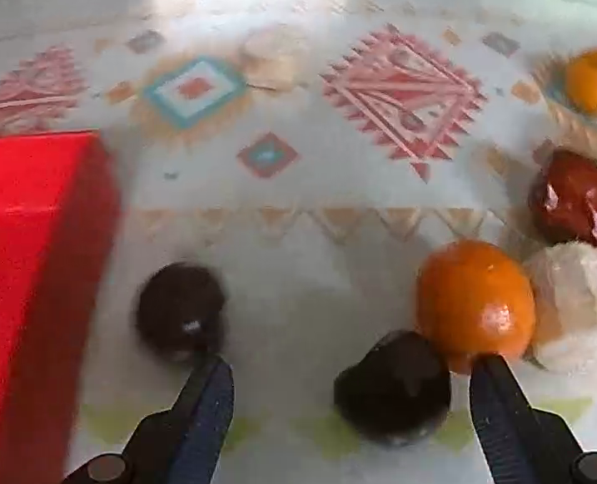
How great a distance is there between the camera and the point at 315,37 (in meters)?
0.232

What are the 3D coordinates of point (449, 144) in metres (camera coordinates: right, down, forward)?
(0.056, -0.037, 0.184)

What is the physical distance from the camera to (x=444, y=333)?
0.113 metres

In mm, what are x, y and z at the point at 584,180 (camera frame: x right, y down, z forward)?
(84, -18, 134)

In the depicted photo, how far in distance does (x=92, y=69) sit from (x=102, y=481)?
205mm

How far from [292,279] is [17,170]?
3.88 inches

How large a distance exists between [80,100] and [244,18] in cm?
9.4

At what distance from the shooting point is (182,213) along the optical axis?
0.167 metres

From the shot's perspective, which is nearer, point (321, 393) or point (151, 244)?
point (321, 393)

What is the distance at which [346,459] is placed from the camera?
117 mm

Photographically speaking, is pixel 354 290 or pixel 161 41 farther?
pixel 161 41

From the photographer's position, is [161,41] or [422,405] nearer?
[422,405]

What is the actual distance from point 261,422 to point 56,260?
6.6 centimetres

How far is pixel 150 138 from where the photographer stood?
0.627 ft

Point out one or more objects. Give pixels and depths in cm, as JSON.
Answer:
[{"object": "patterned table", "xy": [321, 139], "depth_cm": 18.7}]

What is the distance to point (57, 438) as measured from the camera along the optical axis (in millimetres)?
113

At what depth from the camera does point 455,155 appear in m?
0.181

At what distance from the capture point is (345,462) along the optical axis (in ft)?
0.384
